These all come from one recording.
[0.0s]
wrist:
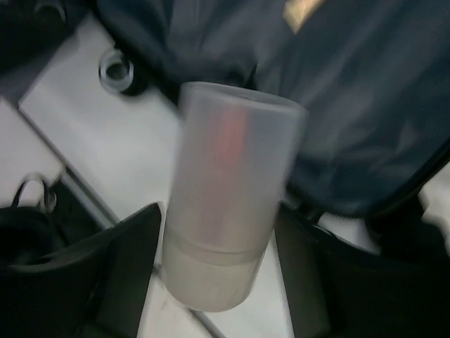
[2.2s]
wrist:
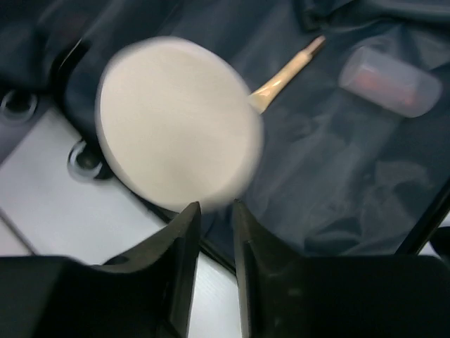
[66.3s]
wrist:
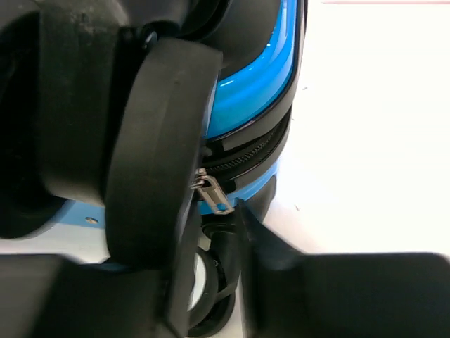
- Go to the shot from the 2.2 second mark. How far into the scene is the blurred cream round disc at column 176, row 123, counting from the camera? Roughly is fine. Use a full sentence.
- The blurred cream round disc at column 176, row 123 is at a depth of 6 inches.
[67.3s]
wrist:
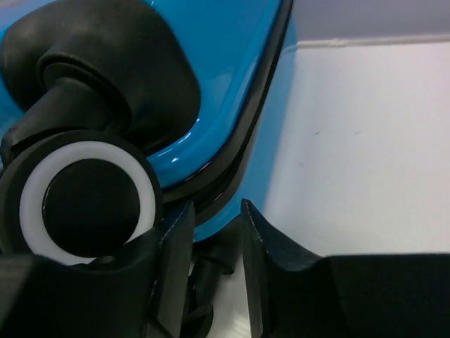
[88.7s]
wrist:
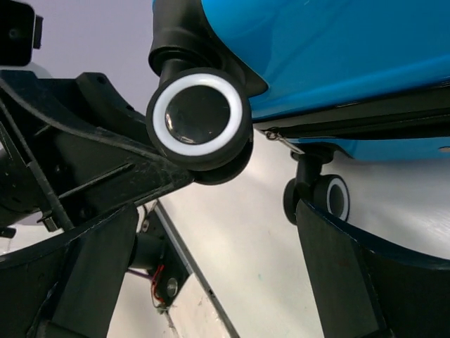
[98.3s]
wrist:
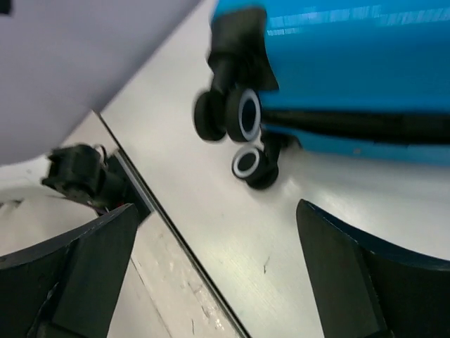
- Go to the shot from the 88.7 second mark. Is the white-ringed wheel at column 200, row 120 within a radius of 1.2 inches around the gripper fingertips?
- No
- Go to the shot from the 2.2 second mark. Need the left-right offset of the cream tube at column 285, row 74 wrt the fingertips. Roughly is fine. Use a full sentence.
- The sideways correction needed to align the end effector with the cream tube at column 285, row 74 is 3 inches to the right.
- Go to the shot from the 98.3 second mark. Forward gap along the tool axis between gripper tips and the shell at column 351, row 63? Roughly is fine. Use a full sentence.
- Along the tool axis, the shell at column 351, row 63 sits beyond the tool tip by 5 inches.
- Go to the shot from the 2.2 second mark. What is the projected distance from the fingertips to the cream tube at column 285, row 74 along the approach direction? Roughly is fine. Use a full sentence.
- The fingertips would come level with the cream tube at column 285, row 74 after a forward move of 11 inches.
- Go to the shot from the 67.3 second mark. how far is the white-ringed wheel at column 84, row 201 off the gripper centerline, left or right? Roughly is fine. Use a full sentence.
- I need to move sideways to line up with the white-ringed wheel at column 84, row 201, and the move is 2 inches to the left.
